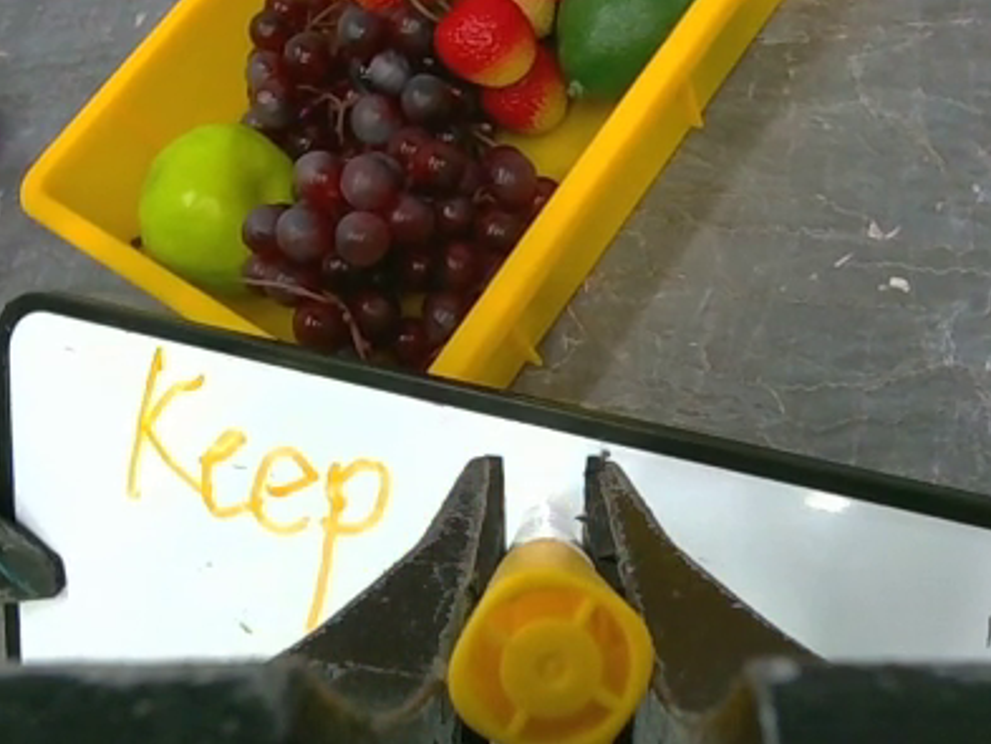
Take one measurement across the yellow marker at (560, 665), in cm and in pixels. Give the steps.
Real size ≈ 1.5 cm
Opposite edges: (496, 743), (618, 598)
Size in pixels = √((618 - 496)² + (743 - 598)²) = 189 px
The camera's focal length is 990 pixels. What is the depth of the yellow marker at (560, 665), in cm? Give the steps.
Depth = focal length × real size / size in pixels = 990 × 1.5 / 189 = 7.9 cm
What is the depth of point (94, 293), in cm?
48.6
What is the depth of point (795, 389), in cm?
36.7
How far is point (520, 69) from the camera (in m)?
0.398
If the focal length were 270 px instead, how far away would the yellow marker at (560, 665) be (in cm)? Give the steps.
Depth = focal length × real size / size in pixels = 270 × 1.5 / 189 = 2.1 cm
